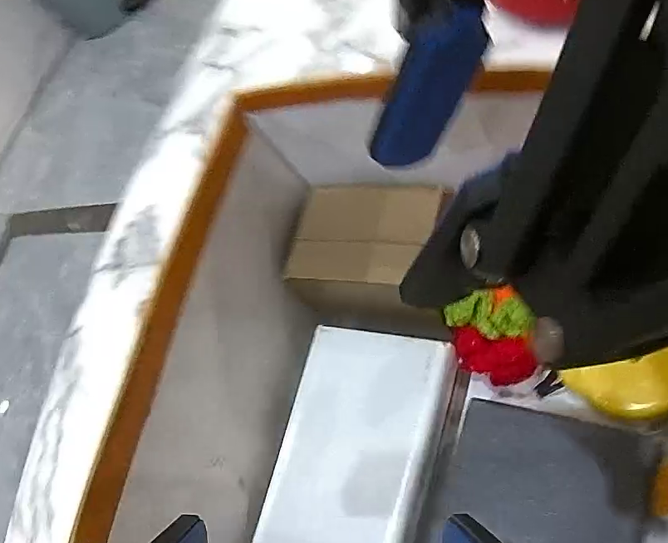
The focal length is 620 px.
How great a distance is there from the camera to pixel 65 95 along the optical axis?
4.340ft

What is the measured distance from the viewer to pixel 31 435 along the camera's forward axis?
0.86 metres

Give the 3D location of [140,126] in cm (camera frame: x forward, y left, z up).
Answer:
(109.8, 35.4, 27.8)

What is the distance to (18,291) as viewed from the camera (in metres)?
1.04

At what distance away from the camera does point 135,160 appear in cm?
105.1

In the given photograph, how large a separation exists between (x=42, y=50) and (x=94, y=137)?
524 millimetres

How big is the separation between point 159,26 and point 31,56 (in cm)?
42.7

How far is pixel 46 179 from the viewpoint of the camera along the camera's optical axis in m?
1.18

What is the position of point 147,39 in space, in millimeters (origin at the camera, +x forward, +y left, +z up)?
(1265, 402, 525)

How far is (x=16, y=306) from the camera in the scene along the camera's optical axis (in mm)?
1028

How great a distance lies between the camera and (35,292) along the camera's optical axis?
3.332 feet

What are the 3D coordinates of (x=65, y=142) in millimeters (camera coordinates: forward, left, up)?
(1213, 562, 291)

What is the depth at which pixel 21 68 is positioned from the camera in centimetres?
140.2

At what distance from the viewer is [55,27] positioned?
147.4cm
